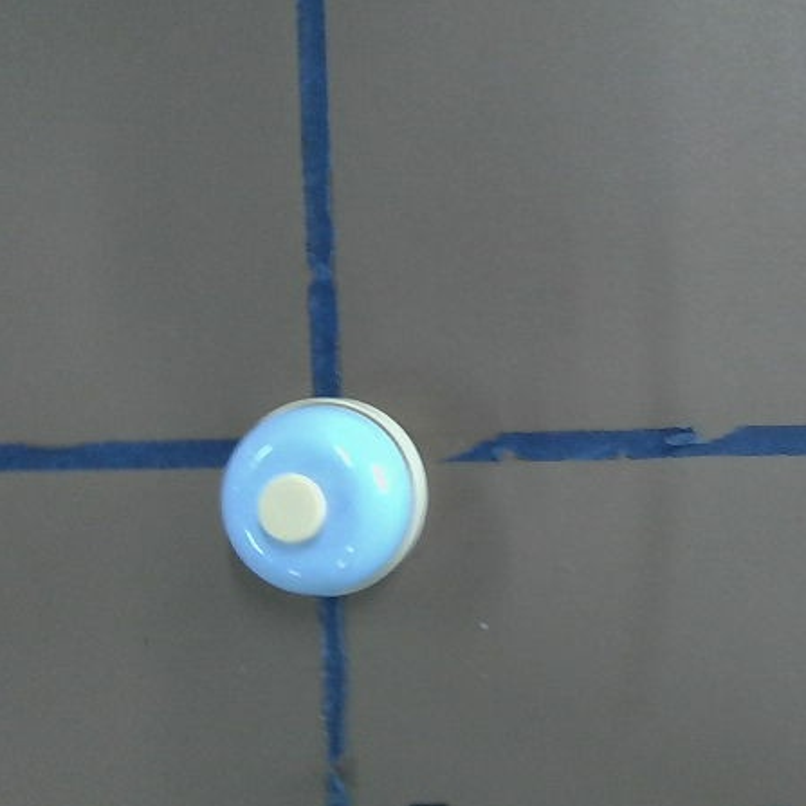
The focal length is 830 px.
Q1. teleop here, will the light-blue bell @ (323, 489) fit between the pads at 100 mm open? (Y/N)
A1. Y

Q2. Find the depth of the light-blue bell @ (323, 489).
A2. About 9.7 in

